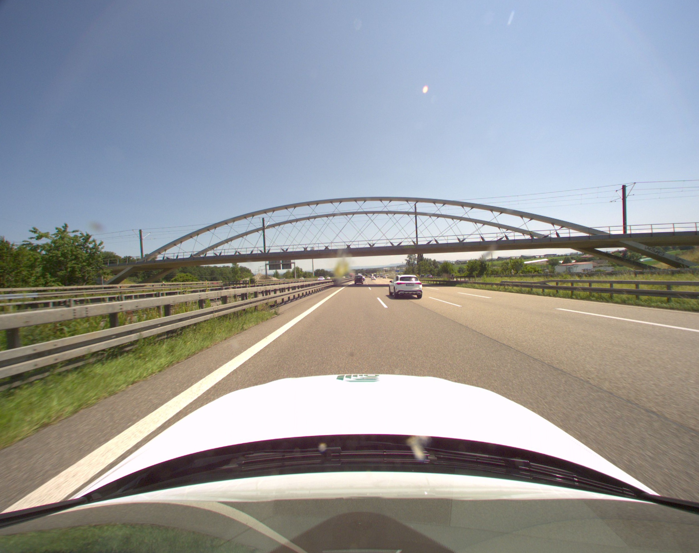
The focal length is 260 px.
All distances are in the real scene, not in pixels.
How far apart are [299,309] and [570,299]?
53.0ft

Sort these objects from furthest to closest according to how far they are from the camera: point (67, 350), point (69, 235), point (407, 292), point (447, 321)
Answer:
1. point (69, 235)
2. point (407, 292)
3. point (447, 321)
4. point (67, 350)

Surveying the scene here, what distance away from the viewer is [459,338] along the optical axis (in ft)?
20.8

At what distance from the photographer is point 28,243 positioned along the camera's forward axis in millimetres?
22220

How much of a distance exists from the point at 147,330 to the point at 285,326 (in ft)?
11.7

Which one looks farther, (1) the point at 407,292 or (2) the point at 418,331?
(1) the point at 407,292

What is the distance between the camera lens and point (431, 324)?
26.9 feet

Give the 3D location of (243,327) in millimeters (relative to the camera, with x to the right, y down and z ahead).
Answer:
(-3264, 1538, 7692)

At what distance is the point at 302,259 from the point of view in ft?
181

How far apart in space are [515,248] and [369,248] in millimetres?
25702

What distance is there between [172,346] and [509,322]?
904 centimetres

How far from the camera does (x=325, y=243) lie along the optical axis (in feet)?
141

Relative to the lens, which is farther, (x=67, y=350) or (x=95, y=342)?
(x=95, y=342)

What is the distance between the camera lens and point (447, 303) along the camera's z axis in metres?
14.5

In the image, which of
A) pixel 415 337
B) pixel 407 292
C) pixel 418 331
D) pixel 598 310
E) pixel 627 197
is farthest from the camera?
pixel 627 197

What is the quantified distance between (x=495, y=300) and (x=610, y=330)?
8.73 metres

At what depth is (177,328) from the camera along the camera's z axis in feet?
19.5

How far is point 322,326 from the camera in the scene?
801 centimetres

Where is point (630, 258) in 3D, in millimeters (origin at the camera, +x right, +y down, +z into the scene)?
(42997, -2463, 40669)

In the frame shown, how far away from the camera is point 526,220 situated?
37.2 metres

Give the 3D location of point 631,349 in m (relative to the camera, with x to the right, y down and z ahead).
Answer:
(5.55, 1.47, 5.24)

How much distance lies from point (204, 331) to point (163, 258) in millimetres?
56648

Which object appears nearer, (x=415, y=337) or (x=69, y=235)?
(x=415, y=337)
